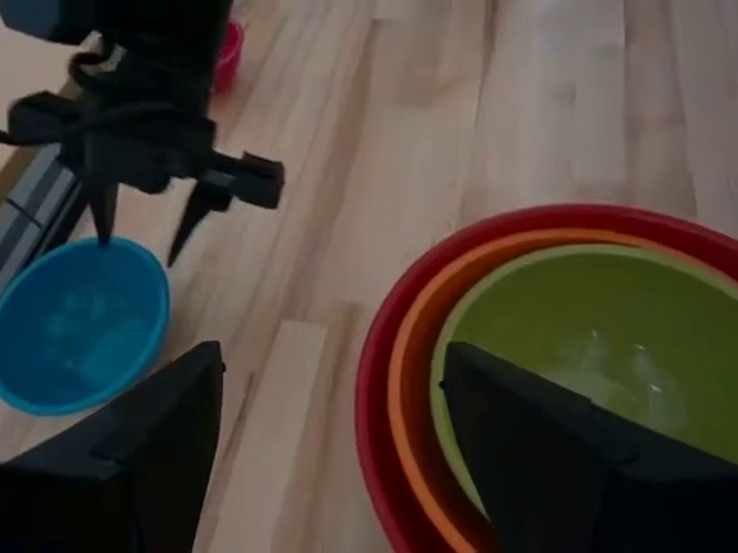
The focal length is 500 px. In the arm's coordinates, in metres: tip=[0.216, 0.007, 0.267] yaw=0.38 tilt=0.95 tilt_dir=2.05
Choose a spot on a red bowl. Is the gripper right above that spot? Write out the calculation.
Red bowl: pixel (728, 254)
Spot straight below the gripper: (369, 508)
Error right in the image ≈ 0.213 m
Error up in the image ≈ 0.125 m
Image right, in the arm's axes = (cos(yaw), sin(yaw)) = (cos(0.38), sin(0.38)) = (0.929, 0.371)
Image up, in the arm's axes = (-sin(yaw), cos(yaw)) = (-0.371, 0.929)
Move = error right × image right + error up × image up = 0.213 × (0.929, 0.371) + 0.125 × (-0.371, 0.929) = (0.152, 0.195) m
Target = tip + move = (0.216, 0.007) + (0.152, 0.195) = (0.368, 0.202) m
Distance to move = √(0.152² + 0.195²) = 0.247 m
Lined up (within 0.02 m)? 0.247 ≥ 0.02, so no
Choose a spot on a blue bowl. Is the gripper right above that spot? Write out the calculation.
Blue bowl: pixel (77, 323)
Spot straight below the gripper: (369, 508)
Error right in the image ≈ -0.246 m
Error up in the image ≈ 0.171 m
Image right, in the arm's axes = (cos(yaw), sin(yaw)) = (cos(0.38), sin(0.38)) = (0.929, 0.371)
Image up, in the arm's axes = (-sin(yaw), cos(yaw)) = (-0.371, 0.929)
Move = error right × image right + error up × image up = -0.246 × (0.929, 0.371) + 0.171 × (-0.371, 0.929) = (-0.292, 0.068) m
Target = tip + move = (0.216, 0.007) + (-0.292, 0.068) = (-0.076, 0.075) m
Distance to move = √((-0.292)² + 0.068²) = 0.300 m
Lined up (within 0.02 m)? 0.300 ≥ 0.02, so no
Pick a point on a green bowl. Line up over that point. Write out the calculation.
Green bowl: pixel (618, 320)
Spot straight below the gripper: (369, 508)
Error right in the image ≈ 0.168 m
Error up in the image ≈ 0.113 m
Image right, in the arm's axes = (cos(yaw), sin(yaw)) = (cos(0.38), sin(0.38)) = (0.929, 0.371)
Image up, in the arm's axes = (-sin(yaw), cos(yaw)) = (-0.371, 0.929)
Move = error right × image right + error up × image up = 0.168 × (0.929, 0.371) + 0.113 × (-0.371, 0.929) = (0.114, 0.167) m
Target = tip + move = (0.216, 0.007) + (0.114, 0.167) = (0.330, 0.174) m
Distance to move = √(0.114² + 0.167²) = 0.202 m
Lined up already (within 0.02 m)? 0.202 ≥ 0.02, so no
